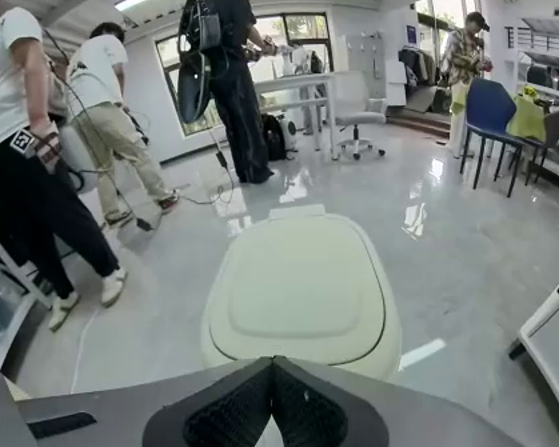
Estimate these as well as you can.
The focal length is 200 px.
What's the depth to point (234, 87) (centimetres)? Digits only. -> 125.3
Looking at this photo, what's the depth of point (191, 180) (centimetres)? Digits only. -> 227.8
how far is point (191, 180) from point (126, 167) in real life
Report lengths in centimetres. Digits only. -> 133.9
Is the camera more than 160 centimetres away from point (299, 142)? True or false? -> True
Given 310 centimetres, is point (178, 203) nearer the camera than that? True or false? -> True
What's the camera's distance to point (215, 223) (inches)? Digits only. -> 49.1
